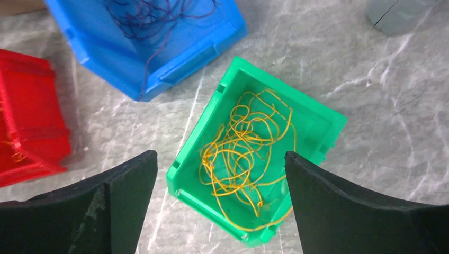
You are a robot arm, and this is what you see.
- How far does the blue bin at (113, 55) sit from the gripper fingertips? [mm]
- Roughly 184 millimeters.
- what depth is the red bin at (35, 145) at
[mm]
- Roughly 286 millimeters.
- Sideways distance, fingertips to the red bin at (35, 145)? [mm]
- 238 millimeters left.
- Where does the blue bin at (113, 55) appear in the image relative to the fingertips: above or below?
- Above.
